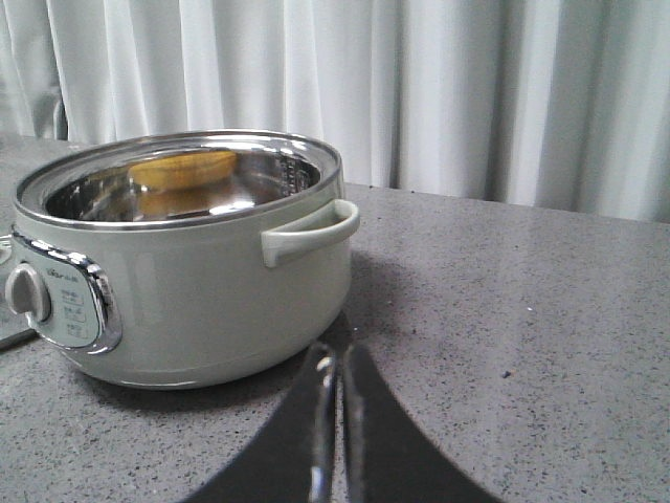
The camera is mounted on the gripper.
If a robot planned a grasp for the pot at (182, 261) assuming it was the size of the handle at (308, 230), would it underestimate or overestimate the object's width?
Underestimate
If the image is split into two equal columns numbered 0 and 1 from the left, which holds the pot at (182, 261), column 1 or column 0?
Column 0
